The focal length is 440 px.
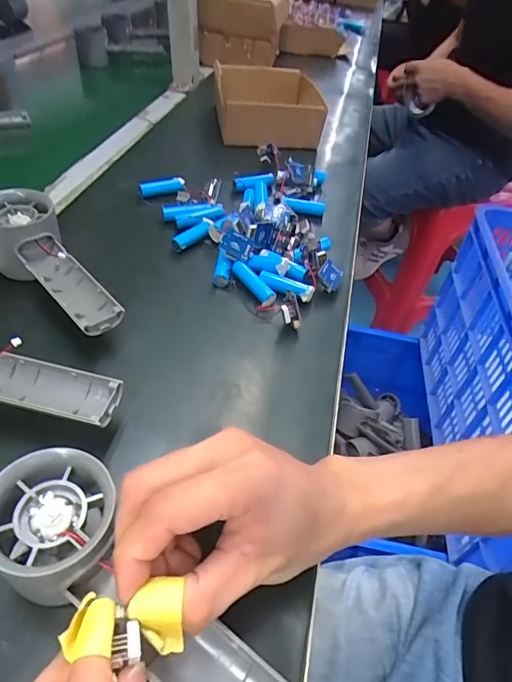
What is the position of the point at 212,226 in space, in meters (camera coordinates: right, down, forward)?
(-0.042, -0.111, 0.432)

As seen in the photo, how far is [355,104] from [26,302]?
0.616m

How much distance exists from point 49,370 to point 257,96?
63.5 centimetres

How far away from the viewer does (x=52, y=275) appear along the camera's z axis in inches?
14.10

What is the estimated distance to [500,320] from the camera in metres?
0.630

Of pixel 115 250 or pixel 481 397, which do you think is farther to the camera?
pixel 481 397

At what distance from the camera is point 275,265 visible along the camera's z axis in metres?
0.400

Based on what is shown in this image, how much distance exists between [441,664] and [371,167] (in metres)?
0.992

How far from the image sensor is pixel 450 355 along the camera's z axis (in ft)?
2.633

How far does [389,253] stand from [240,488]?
1318mm

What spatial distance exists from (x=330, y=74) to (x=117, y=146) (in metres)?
0.616

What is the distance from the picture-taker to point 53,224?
0.369 m

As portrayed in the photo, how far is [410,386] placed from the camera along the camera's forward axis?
1.020m

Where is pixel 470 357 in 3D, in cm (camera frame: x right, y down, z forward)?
(34.6, 2.6, 71.6)

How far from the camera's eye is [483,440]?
309mm

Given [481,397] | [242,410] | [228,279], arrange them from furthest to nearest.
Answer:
[481,397]
[228,279]
[242,410]

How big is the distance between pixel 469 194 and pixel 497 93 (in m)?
0.246

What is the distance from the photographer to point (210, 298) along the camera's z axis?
396mm

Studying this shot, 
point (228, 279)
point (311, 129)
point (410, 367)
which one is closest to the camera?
point (228, 279)

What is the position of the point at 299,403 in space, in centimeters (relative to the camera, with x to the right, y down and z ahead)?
(3.2, 4.6, 32.9)

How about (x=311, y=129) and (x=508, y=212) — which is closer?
(x=311, y=129)

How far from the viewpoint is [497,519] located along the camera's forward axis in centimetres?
28.1

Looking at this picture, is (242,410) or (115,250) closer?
(242,410)
